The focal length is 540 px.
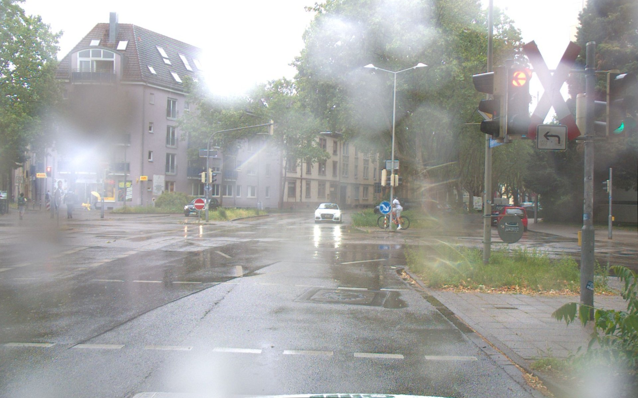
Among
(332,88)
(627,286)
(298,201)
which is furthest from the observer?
(298,201)

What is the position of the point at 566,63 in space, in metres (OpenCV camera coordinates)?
(3.17, -1.65, 7.03)

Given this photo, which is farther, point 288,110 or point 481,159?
point 288,110

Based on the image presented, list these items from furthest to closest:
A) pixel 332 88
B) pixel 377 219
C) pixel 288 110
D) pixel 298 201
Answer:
pixel 298 201 > pixel 288 110 > pixel 332 88 > pixel 377 219

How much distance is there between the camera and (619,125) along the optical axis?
269 inches

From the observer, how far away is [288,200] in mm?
74441

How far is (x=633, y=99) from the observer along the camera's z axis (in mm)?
6765

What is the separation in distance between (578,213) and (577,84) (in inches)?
477

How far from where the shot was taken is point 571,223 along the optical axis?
132ft

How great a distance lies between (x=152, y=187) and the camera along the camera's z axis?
53962 mm

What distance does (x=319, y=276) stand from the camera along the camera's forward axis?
10.1 metres

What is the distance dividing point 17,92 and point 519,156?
117ft

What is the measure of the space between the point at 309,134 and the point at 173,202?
21.2 meters

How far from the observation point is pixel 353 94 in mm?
34155

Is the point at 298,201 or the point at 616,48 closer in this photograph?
the point at 616,48

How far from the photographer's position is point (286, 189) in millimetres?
74099

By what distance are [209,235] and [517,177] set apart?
2425 centimetres

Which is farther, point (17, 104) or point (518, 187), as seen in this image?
point (17, 104)

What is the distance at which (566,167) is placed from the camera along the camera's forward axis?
137 feet

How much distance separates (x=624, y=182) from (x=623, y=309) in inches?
77.7

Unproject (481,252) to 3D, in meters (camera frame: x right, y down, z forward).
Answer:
(3.47, 1.19, 11.84)

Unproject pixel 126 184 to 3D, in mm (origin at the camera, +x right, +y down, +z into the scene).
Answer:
(-16545, -933, 44799)

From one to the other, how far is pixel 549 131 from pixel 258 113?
4962cm
